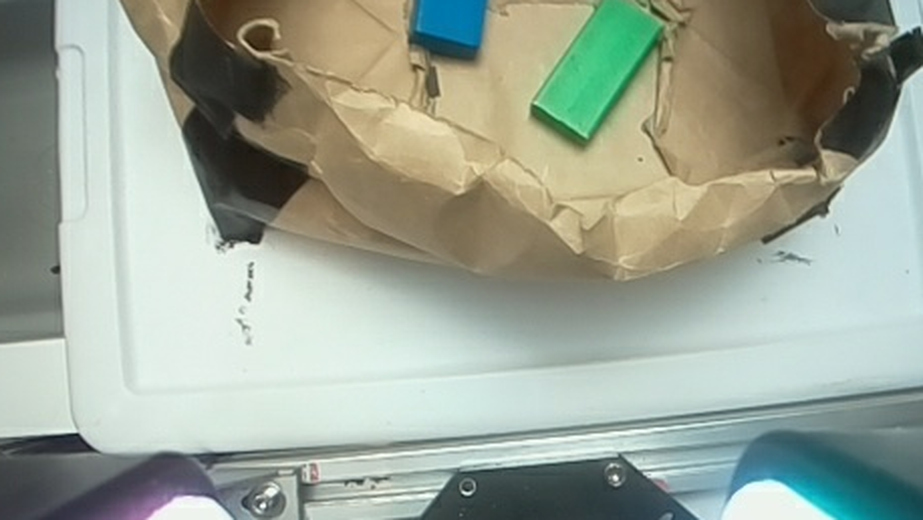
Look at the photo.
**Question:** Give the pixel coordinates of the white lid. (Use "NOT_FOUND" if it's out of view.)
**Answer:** <510, 321>

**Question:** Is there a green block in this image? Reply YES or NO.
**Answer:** YES.

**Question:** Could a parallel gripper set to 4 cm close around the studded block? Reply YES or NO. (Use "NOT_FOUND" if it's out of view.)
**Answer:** NOT_FOUND

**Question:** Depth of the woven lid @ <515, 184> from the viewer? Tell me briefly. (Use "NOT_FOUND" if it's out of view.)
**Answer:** NOT_FOUND

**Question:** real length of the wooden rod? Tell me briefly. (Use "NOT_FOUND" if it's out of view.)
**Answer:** NOT_FOUND

